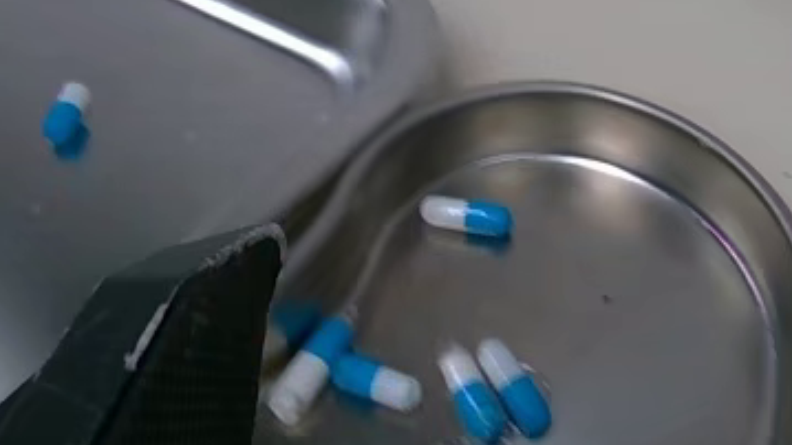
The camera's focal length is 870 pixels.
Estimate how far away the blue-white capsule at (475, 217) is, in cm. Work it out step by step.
Actual span: about 2.2 cm
Edges: (419, 208), (511, 223)
Span in pixels = sqrt((511 - 419)^2 + (223 - 208)^2) = 93 px
Distance = focal length * actual span / span in pixels = 870 * 2.2 / 93 = 20.6 cm
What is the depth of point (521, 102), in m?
0.21
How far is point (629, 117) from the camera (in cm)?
21.0
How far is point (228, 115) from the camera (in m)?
0.24
